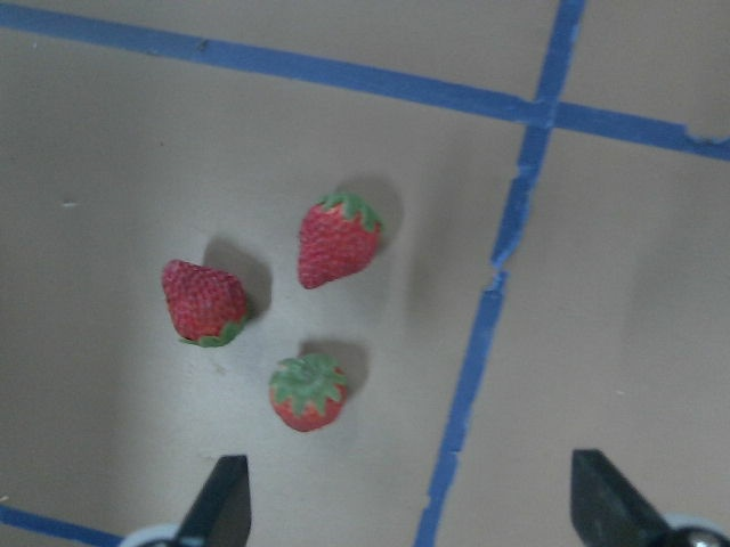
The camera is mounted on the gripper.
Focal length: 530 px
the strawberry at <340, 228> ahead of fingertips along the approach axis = 40 mm.
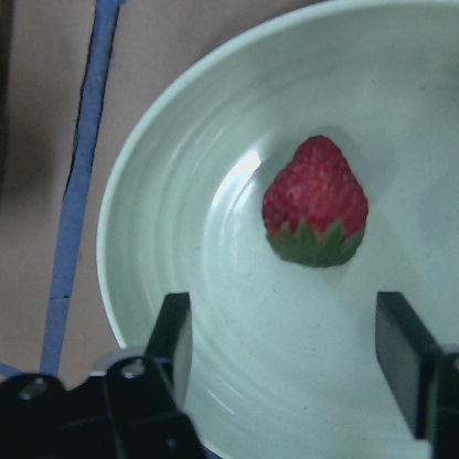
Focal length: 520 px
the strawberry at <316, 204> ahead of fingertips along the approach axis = 9 mm.
